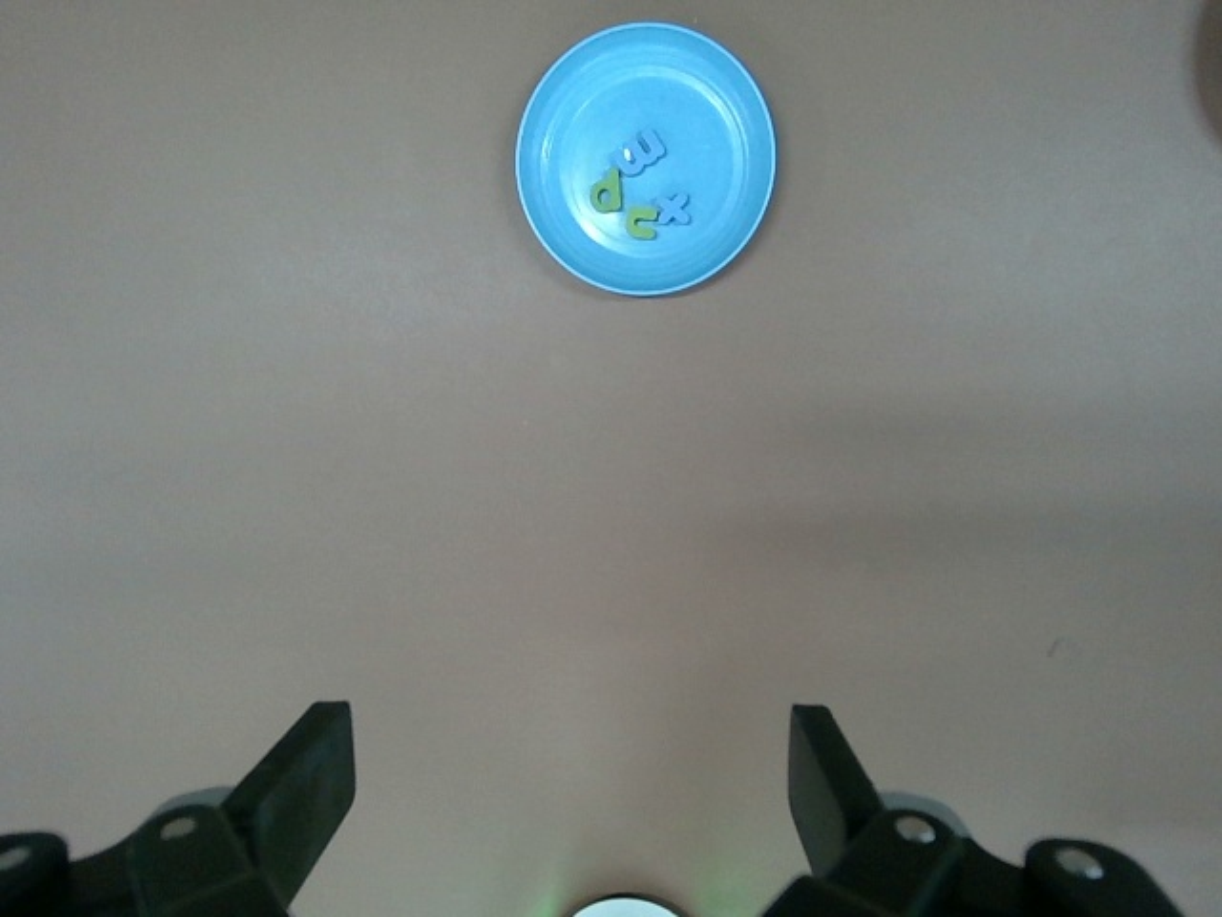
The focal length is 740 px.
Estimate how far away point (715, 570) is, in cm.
64.7
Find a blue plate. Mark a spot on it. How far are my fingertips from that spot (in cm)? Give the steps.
Where the fingertips would meet: at (570, 746), depth ≈ 16.4 cm
Blue plate: at (571, 113), depth ≈ 57.6 cm
Forward = object depth - fingertip depth = 57.6 - 16.4 = 41.2 cm
Right of the fingertips ≈ -2.5 cm
Down from the fingertips ≈ -33.8 cm
Total distance = √(forward² + right² + down²) = √(41.2² + (-2.5)² + (-33.8)²) = 53.3 cm
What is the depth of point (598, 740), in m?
0.683
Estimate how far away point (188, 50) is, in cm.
59.5
